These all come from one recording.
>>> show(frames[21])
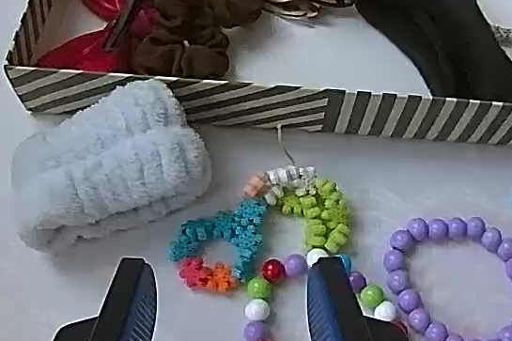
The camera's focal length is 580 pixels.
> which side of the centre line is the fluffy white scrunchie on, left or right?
Left
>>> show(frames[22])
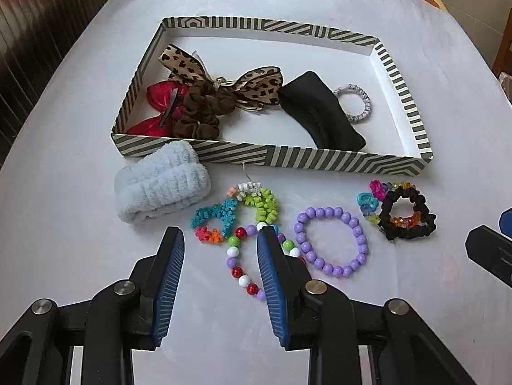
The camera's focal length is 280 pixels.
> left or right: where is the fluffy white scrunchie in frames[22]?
Left
